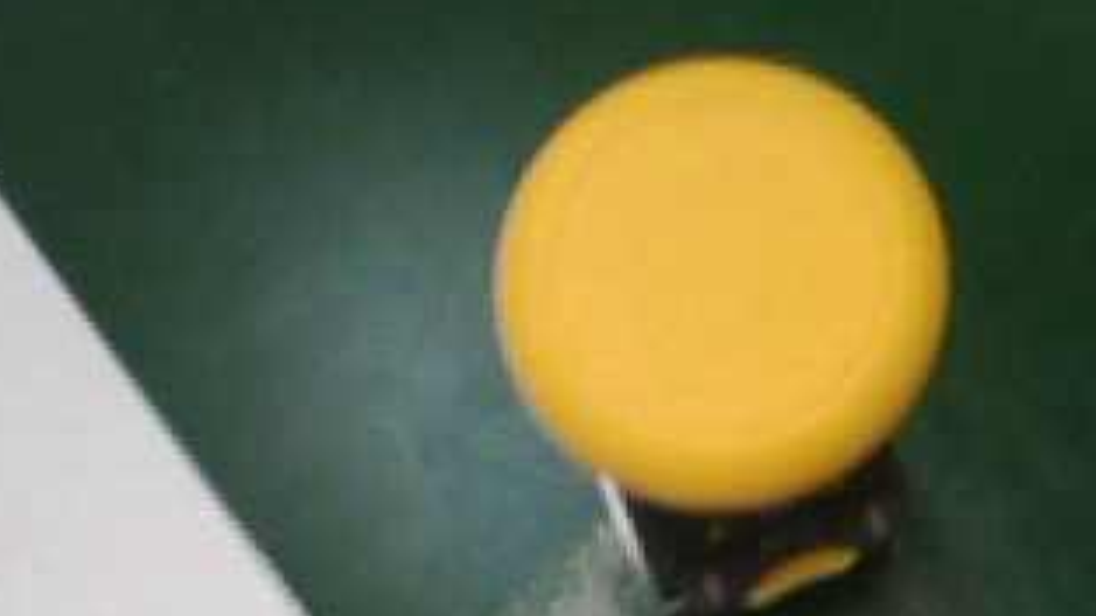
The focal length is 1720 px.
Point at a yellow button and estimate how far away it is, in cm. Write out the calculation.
Location: (723, 278)
Edges: (723, 57), (723, 509)
Apparent size = 509 - 57 = 452 px
Real size ~ 3.6 cm
Depth = focal length * real size / apparent size = 1720 * 3.6 / 452 = 13.7 cm
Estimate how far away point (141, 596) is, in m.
0.287
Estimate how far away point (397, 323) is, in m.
0.221
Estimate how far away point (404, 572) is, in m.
0.215
